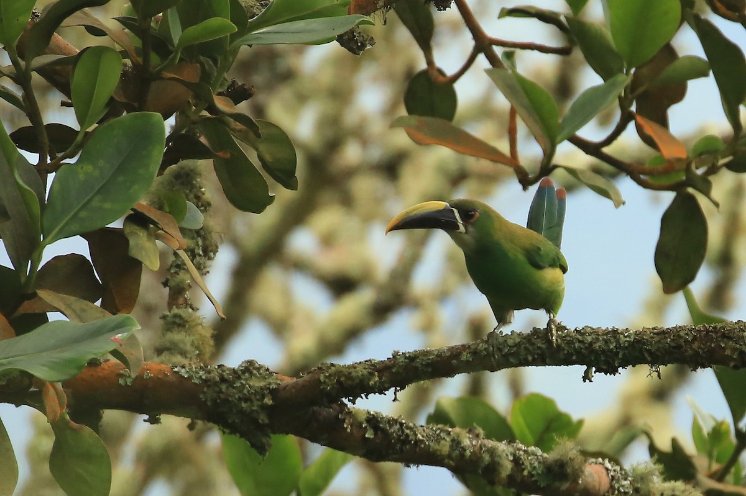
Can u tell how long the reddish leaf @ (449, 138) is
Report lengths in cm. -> 11.1
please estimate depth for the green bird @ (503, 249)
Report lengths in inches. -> 43.9
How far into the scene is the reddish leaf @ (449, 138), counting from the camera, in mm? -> 987
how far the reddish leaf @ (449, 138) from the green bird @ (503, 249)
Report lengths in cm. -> 17.1
